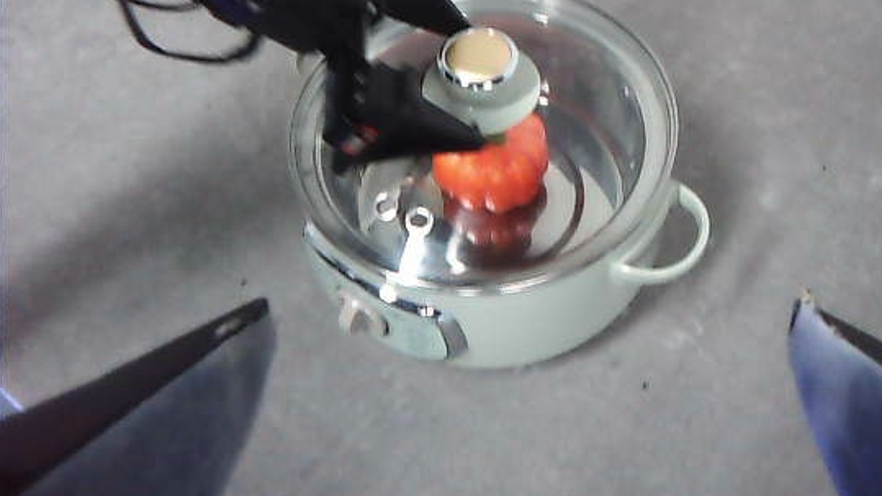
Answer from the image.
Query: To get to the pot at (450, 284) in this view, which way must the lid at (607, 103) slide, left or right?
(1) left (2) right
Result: (1)
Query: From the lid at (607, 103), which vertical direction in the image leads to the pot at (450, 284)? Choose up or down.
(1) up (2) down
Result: (2)
